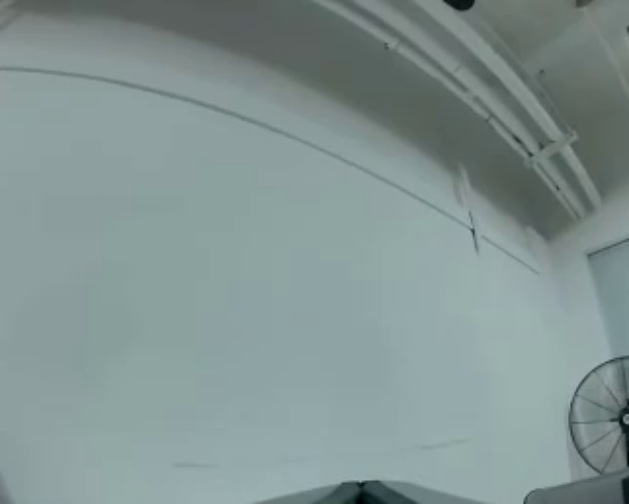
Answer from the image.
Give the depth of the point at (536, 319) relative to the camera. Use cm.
154.5

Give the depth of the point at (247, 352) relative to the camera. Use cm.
70.1

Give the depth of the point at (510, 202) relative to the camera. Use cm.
212.8

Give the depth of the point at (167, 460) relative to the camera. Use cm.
50.4

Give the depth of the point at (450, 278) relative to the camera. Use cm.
124.0

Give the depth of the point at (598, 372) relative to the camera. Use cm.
128.5

